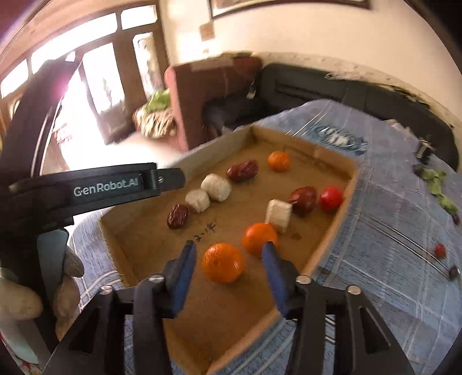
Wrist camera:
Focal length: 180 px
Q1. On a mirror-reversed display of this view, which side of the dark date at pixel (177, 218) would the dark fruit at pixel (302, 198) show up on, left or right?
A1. left

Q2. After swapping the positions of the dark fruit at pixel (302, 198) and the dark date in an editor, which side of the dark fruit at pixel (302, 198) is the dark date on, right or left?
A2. right

